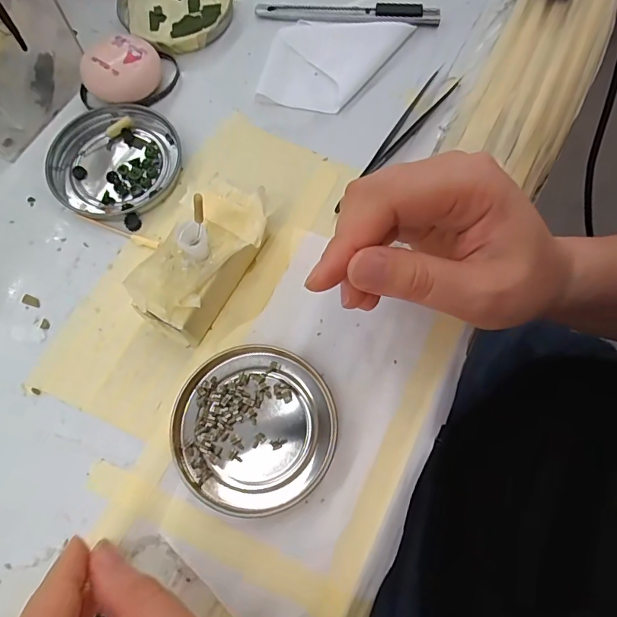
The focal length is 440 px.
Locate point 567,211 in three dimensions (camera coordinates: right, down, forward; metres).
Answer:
(0.680, -0.255, 1.167)

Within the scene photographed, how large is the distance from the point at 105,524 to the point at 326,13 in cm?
34.1

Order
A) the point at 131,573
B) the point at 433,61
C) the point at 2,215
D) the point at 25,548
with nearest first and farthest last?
the point at 131,573
the point at 25,548
the point at 2,215
the point at 433,61

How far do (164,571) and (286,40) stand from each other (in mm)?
323

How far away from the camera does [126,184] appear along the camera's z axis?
0.271 meters

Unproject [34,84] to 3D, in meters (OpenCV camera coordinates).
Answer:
(-0.169, -0.138, 0.274)

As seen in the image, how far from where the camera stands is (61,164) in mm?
280

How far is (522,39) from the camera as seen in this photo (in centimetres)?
29.9

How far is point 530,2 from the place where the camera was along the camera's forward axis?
12.09 inches

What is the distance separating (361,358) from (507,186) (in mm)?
108

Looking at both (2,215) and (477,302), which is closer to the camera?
(477,302)

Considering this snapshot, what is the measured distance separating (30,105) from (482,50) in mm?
296

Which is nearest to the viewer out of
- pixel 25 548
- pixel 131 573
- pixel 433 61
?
pixel 131 573

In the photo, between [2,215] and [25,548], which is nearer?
[25,548]

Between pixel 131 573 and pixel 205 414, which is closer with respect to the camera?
pixel 131 573

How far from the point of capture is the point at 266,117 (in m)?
0.287

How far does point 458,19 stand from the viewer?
0.314m

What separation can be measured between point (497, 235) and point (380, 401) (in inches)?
4.00

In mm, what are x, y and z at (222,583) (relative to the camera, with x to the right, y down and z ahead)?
(-39, 125, 202)

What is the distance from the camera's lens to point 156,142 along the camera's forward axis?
281mm

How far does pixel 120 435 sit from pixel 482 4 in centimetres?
36.5

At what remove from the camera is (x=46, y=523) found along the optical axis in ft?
0.703

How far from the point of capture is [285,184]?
0.885 ft
